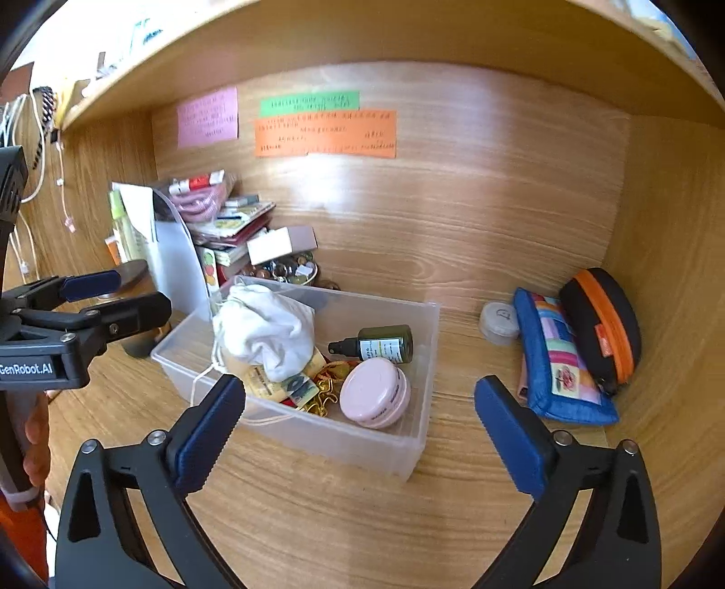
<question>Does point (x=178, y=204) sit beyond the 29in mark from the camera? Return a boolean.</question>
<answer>False</answer>
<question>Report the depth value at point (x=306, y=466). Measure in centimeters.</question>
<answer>21.2cm.</answer>
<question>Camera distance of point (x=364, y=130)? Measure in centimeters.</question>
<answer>30.4cm.</answer>
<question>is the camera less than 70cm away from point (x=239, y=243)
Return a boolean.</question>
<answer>True</answer>
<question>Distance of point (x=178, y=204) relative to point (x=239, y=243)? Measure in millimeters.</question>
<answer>126mm.</answer>
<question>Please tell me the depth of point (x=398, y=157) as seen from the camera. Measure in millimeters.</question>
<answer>314mm.</answer>
